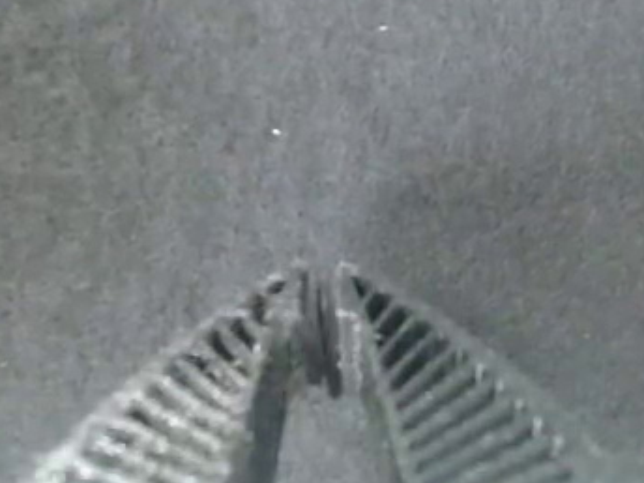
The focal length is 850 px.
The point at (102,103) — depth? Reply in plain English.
Approximately 6 inches.
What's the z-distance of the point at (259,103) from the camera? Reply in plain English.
The camera is 6 inches from the point at (259,103).
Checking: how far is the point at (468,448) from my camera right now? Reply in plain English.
Roughly 4 inches from the viewpoint.
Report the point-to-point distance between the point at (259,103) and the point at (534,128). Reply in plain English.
My estimate is 2 inches.
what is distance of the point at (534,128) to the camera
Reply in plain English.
Roughly 6 inches from the viewpoint.
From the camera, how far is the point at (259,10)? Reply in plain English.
I'd estimate 6 inches.
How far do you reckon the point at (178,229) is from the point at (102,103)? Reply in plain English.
Approximately 1 inch.
